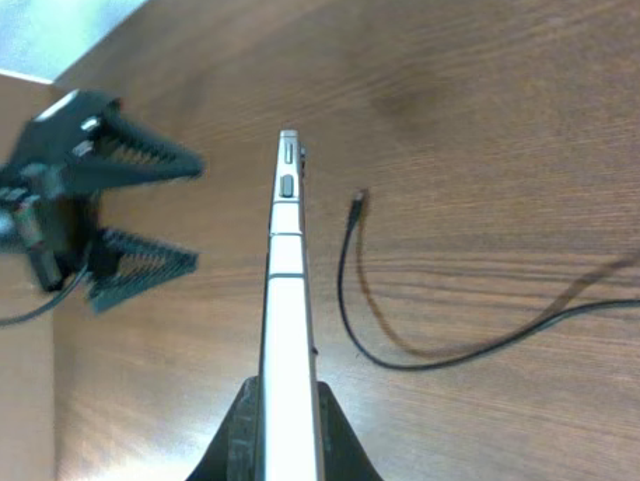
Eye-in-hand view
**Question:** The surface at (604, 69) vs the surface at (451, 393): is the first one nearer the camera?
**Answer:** yes

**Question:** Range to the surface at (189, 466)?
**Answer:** 55.2 cm

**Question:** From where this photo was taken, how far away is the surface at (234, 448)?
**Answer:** 6.5 cm

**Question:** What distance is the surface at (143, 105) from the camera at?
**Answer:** 64.3 cm

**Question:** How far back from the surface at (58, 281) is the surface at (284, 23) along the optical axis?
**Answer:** 17.0 cm

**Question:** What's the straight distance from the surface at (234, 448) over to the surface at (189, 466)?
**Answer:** 56.7 cm

